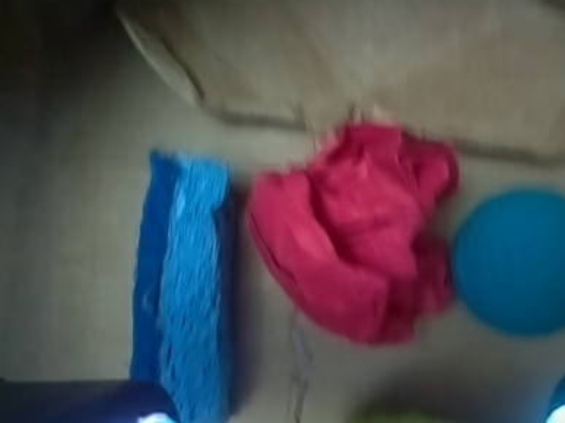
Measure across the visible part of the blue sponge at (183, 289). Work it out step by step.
True size ≈ 2.2 cm
Endpoints: (135, 287), (230, 291)
Size in the image = √((230 - 135)² + (291 - 287)²) = 95 px
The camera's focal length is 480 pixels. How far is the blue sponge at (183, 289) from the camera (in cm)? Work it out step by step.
Distance from the camera = focal length × true size / size in the image = 480 × 2.2 / 95 = 11.1 cm
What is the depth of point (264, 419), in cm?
13.6
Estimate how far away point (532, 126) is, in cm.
14.2
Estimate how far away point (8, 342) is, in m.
0.125
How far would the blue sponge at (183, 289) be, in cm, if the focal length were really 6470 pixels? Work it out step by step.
Distance from the camera = focal length × true size / size in the image = 6470 × 2.2 / 95 = 149.8 cm
